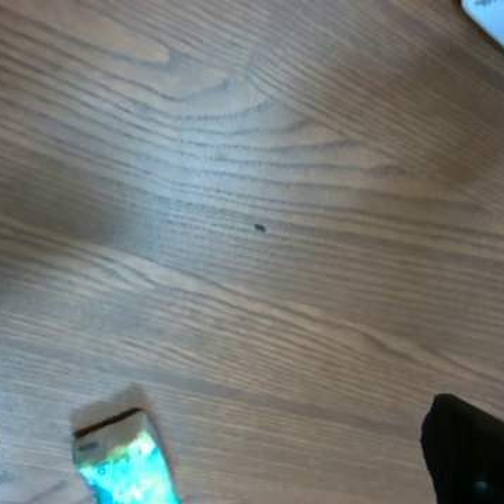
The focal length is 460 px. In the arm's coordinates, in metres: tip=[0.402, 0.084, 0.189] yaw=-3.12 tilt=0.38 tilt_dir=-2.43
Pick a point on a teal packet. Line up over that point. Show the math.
Teal packet: pixel (116, 452)
Going straight down, the gripper lands at: (109, 242)
Gap right in the image ≈ -0.003 m
Gap up in the image ≈ -0.128 m
Image right, in the arm's axes = (cos(yaw), sin(yaw)) = (cos(-3.12), sin(-3.12)) = (-1.000, -0.022)
Image up, in the arm's axes = (-sin(yaw), cos(yaw)) = (0.022, -1.000)
Move = gap right × image right + gap up × image up = -0.003 × (-1.000, -0.022) + (-0.128) × (0.022, -1.000) = (0.000, 0.128) m
Target = tip + move = (0.402, 0.084) + (0.000, 0.128) = (0.402, 0.212) m
Distance to move = √(0.000² + 0.128²) = 0.128 m
Lined up to begin with (within 0.02 m)? 0.128 ≥ 0.02, so no
